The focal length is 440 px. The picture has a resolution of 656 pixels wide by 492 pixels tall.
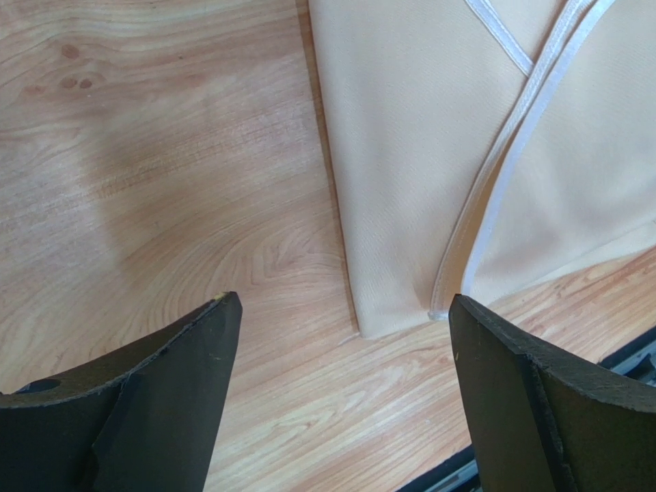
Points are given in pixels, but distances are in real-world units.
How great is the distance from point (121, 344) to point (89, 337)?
13 millimetres

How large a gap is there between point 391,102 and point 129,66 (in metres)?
0.112

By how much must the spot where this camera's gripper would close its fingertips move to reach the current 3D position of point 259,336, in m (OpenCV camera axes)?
(-0.039, 0.023, 0.067)

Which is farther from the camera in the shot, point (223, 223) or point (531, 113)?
point (531, 113)

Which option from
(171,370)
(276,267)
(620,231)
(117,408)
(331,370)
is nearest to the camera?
(117,408)

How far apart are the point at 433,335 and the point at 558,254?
0.325 feet

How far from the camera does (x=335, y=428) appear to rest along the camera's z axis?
24.7 cm

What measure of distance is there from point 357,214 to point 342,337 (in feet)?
0.215

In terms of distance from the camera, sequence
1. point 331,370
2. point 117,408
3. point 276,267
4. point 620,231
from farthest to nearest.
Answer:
point 620,231, point 331,370, point 276,267, point 117,408

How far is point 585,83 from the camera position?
247 mm

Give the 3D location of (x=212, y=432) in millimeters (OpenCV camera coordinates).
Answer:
(-31, 50, 120)

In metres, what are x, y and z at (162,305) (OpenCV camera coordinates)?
(-0.072, 0.026, 0.196)

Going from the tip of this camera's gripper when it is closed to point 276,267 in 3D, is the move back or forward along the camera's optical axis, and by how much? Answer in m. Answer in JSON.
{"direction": "forward", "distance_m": 0.062}

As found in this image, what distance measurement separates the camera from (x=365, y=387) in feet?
0.811

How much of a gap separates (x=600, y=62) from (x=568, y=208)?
0.085 metres

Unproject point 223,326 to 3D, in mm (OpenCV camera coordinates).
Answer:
(-30, 24, 130)

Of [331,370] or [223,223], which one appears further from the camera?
[331,370]

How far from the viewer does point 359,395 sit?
9.69 inches

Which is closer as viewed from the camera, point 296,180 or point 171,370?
point 171,370

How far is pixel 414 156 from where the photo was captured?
22.1cm

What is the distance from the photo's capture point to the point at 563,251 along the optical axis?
0.903ft

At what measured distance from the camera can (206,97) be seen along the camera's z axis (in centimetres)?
18.1

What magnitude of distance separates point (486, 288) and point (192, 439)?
0.662 ft

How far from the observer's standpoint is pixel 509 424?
9.2 cm

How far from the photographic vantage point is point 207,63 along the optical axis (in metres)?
0.179

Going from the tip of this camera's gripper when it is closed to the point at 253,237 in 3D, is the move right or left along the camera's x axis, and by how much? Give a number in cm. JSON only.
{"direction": "left", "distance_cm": 3.9}

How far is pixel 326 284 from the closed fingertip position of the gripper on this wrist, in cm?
7.3
